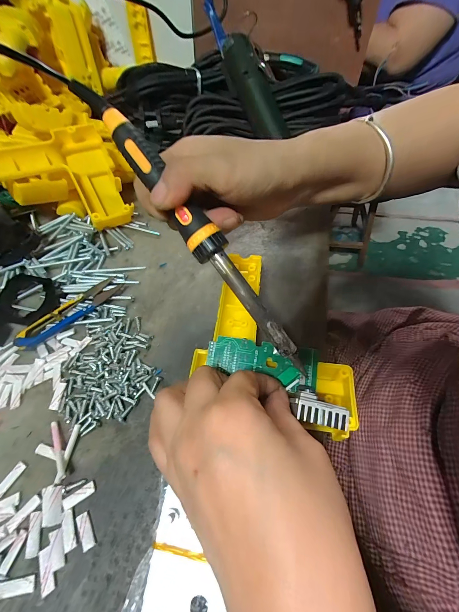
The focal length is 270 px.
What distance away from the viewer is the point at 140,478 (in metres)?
0.19

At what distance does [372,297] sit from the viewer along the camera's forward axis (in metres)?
1.27

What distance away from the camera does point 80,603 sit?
15.2cm

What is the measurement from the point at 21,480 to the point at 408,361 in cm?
38.9

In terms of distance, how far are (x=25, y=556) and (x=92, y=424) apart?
75 mm

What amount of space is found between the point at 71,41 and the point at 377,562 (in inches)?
29.39

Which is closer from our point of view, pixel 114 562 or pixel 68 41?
pixel 114 562

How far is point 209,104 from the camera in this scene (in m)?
0.38

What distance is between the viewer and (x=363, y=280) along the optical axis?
1324 mm

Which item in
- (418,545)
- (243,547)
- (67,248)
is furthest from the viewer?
(67,248)

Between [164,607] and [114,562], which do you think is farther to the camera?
[114,562]

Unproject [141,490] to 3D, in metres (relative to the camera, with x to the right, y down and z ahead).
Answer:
(-0.058, 0.122, 0.182)

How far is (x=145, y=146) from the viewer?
0.587 feet

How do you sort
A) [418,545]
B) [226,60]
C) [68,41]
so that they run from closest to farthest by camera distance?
1. [418,545]
2. [226,60]
3. [68,41]

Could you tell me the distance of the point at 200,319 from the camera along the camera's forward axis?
260 mm

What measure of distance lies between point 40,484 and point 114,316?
5.25 inches

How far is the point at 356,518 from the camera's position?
29.0 cm

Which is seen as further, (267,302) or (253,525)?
(267,302)

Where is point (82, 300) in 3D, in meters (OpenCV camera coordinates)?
(-0.142, -0.006, 0.264)

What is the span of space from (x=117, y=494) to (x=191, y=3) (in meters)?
0.62

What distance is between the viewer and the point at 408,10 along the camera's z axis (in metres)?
0.64

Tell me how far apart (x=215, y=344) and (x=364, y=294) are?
4.079 ft

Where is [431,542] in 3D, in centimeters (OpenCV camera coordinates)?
(17.1, 20.0, 23.1)
